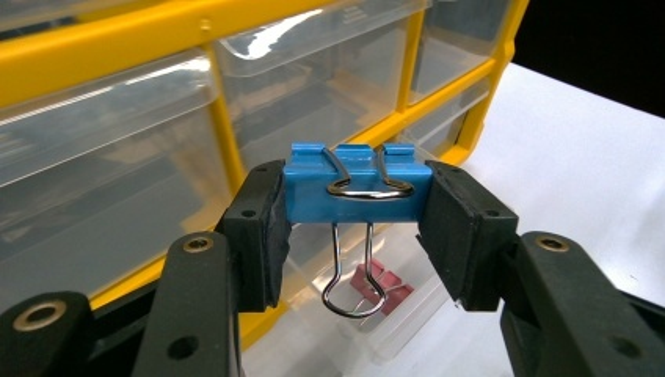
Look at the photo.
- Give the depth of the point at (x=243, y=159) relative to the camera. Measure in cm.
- The camera is 15.3 centimetres from the point at (x=243, y=159).
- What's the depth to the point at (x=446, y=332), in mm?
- Close to 248 millimetres.
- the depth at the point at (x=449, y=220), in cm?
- Approximately 8.8 centimetres.
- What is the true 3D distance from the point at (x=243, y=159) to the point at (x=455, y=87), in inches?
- Estimated: 7.2 inches.
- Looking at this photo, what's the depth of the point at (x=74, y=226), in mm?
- About 116 millimetres from the camera.
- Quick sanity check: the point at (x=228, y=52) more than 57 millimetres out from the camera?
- yes
